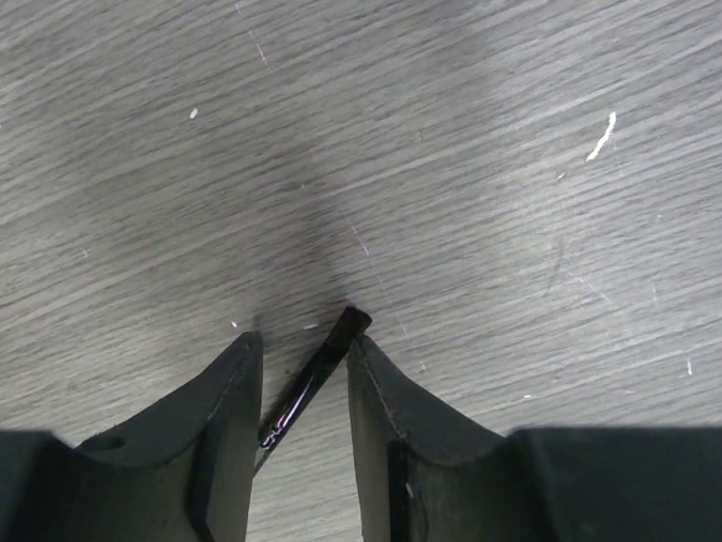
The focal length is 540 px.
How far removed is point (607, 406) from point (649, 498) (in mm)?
134

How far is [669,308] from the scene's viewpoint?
0.147 metres

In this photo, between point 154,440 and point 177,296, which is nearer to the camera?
point 154,440

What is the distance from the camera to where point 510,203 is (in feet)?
0.459

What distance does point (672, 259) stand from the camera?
14.4cm

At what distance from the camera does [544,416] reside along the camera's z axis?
0.156m

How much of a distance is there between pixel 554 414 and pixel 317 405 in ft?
0.221

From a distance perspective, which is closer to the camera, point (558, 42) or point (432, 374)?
point (558, 42)

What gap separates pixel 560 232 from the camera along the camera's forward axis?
0.466 feet

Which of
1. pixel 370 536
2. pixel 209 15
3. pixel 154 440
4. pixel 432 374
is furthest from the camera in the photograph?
pixel 432 374

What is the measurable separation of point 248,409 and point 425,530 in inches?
2.39

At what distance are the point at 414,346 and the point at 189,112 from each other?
0.086 metres

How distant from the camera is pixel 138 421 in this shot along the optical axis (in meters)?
0.082

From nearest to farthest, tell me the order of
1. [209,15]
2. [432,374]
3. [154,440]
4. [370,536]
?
1. [154,440]
2. [370,536]
3. [209,15]
4. [432,374]

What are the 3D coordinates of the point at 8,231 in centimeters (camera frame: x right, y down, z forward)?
(-9.9, -1.1, 14.1)

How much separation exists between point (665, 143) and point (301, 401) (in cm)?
11.5

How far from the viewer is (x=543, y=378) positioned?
0.153 meters

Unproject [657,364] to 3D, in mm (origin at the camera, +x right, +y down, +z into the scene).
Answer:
(80, 26, 152)

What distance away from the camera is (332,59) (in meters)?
0.130

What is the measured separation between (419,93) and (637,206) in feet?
0.203

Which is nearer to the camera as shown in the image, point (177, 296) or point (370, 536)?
point (370, 536)

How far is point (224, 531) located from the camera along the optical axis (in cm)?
8.2

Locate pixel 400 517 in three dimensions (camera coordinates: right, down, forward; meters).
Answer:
(0.005, 0.030, 0.064)
